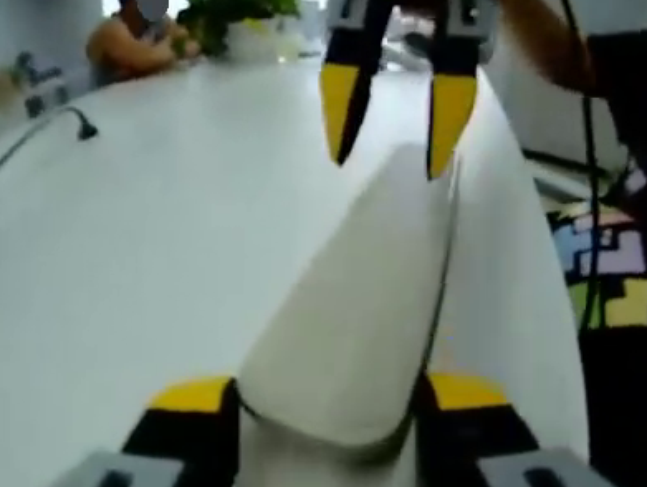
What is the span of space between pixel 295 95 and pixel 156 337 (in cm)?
48.0

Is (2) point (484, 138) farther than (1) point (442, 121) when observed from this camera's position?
Yes

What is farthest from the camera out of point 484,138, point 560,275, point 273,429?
point 484,138

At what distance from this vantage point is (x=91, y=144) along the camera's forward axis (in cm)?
40.9

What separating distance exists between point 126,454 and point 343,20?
19.4cm

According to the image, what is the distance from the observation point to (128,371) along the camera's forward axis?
135 millimetres

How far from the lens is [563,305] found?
0.157 metres

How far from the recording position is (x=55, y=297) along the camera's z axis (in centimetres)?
17.1

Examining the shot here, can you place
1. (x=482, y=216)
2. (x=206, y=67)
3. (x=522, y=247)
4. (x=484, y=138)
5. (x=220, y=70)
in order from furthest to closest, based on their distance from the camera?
1. (x=206, y=67)
2. (x=220, y=70)
3. (x=484, y=138)
4. (x=482, y=216)
5. (x=522, y=247)

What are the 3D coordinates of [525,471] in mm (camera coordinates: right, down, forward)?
(39, 46, 49)

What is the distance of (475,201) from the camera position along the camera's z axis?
0.246 metres

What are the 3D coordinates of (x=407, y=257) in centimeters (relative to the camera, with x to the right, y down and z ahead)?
(3.7, 0.6, 14.8)

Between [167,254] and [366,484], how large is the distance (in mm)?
174

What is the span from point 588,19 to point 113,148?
2457 millimetres

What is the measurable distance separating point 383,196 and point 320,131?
0.663ft

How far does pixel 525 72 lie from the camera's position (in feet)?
5.639

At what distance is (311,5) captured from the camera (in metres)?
1.358

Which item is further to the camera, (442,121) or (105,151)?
(105,151)

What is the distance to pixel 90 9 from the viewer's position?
2681mm

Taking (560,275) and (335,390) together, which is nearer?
(335,390)

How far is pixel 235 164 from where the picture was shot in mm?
310

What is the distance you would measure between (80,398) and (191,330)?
2.70 inches

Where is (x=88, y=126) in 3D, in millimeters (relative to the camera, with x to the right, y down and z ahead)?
(-366, -174, 424)
